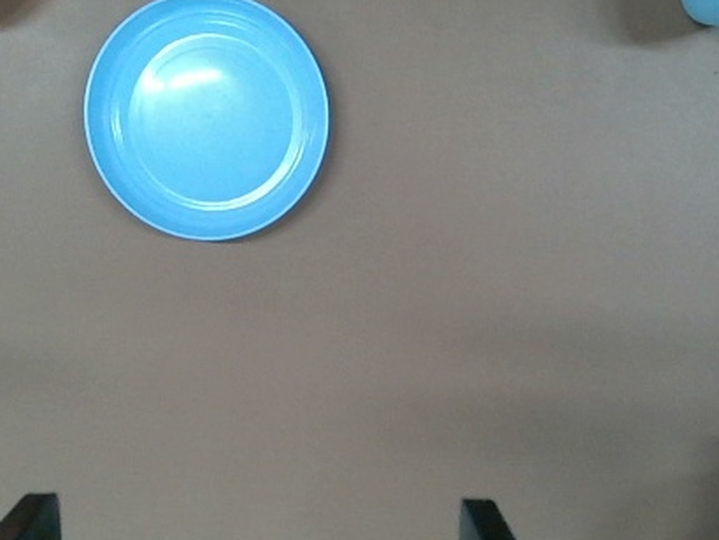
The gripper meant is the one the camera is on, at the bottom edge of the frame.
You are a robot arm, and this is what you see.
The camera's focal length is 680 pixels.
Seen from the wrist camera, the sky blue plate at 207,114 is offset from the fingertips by 7 centimetres to the left.
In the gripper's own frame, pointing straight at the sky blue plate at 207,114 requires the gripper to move up.
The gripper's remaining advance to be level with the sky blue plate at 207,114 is 42 centimetres.
